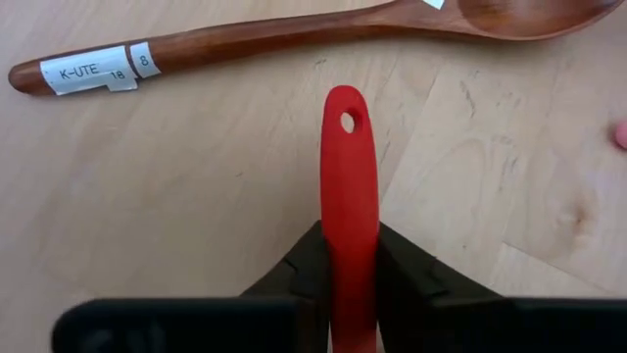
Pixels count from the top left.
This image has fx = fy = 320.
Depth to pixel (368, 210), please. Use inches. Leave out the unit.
3.4
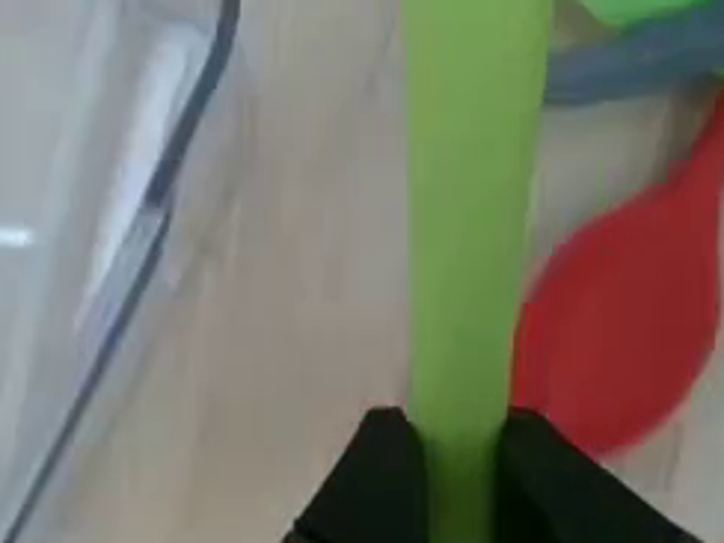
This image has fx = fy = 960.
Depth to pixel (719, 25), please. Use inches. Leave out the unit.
8.0
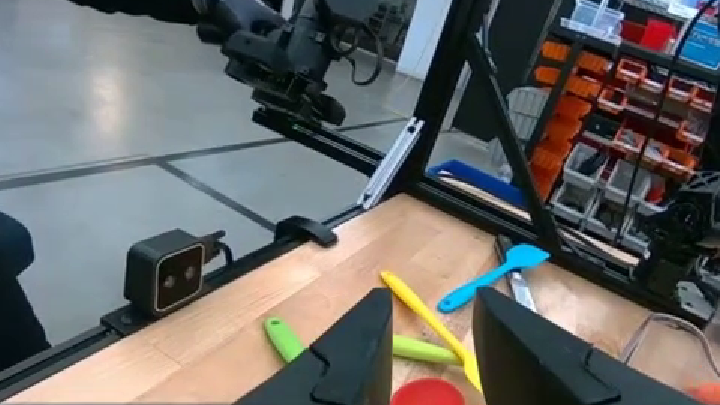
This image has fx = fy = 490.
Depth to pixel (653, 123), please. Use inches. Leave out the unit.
79.0
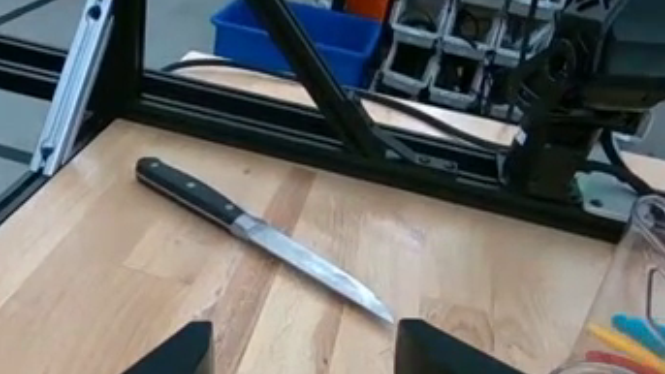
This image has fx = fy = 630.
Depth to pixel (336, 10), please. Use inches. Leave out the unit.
100.9
